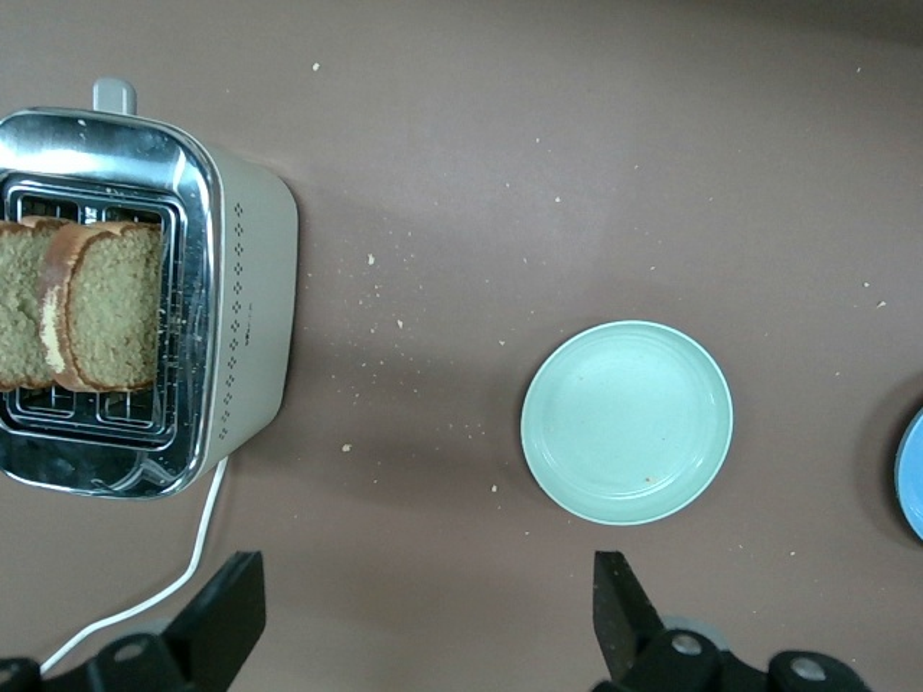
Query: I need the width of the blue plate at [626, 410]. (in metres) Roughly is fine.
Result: About 0.20 metres.
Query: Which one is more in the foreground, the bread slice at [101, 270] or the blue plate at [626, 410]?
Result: The bread slice.
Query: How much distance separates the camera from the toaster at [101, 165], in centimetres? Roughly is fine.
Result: About 33 centimetres.
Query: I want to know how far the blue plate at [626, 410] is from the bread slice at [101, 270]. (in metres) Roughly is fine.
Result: About 0.44 metres.
